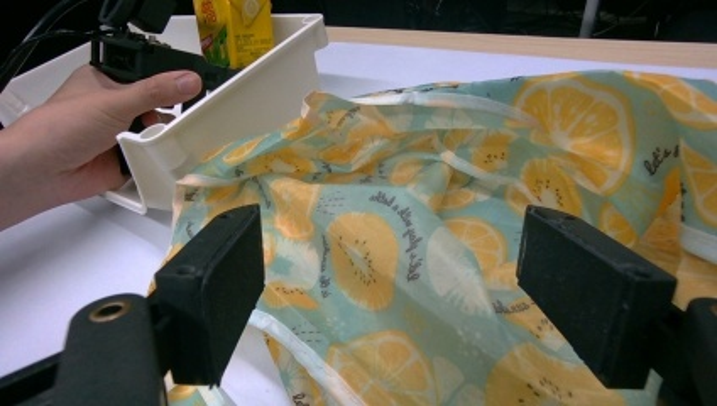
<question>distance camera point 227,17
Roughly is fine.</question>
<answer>31 centimeters.</answer>
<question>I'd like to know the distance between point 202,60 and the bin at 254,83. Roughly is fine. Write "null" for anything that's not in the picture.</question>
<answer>5 centimeters.</answer>
